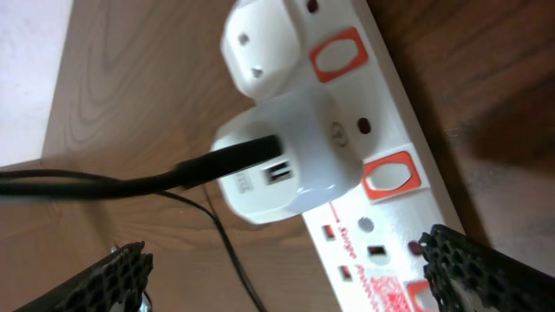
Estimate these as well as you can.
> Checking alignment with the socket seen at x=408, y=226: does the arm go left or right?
right
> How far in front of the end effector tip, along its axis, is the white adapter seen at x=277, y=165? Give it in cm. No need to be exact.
2 centimetres
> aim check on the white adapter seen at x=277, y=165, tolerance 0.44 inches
no
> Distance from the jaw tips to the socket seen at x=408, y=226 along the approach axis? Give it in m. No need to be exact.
0.02 metres
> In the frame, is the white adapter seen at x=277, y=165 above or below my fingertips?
above
